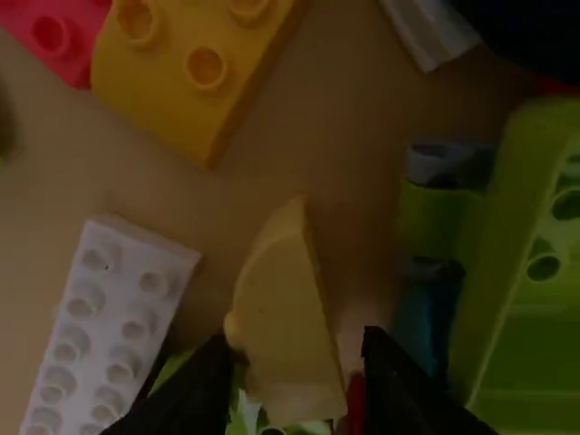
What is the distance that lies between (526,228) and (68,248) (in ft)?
0.388

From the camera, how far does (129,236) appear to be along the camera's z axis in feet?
0.323

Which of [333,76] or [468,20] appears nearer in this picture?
[468,20]

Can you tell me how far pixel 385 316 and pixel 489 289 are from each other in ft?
0.174

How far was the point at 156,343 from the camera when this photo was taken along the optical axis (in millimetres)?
104

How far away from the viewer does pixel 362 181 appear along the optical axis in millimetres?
100

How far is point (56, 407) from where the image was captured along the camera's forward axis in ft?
0.364

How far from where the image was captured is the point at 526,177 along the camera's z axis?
0.174 ft

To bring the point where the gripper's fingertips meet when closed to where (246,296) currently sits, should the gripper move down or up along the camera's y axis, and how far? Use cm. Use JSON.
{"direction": "up", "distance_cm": 1.8}

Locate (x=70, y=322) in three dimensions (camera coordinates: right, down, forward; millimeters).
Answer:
(-68, 30, 105)

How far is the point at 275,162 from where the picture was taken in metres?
0.099

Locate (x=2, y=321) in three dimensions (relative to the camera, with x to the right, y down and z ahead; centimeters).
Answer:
(-9.6, 3.3, 11.4)

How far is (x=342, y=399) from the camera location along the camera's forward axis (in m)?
0.083

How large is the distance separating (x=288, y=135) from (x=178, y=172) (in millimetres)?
33

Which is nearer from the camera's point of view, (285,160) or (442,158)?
(442,158)

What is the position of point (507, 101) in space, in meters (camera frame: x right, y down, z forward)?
(0.056, -0.032, 0.094)

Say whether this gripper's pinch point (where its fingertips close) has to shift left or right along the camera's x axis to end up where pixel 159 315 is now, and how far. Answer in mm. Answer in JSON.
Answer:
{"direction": "left", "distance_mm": 41}

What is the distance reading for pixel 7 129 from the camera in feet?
0.322

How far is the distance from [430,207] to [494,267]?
21mm

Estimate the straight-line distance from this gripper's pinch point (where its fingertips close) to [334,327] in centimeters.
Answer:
2.1

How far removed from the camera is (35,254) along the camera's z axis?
0.355 ft

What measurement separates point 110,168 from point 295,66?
0.195ft

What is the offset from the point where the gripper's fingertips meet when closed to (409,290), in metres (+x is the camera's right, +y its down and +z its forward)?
(0.033, -0.014, 0.011)

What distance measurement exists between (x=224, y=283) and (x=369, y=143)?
6.0 centimetres

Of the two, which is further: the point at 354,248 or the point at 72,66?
the point at 354,248
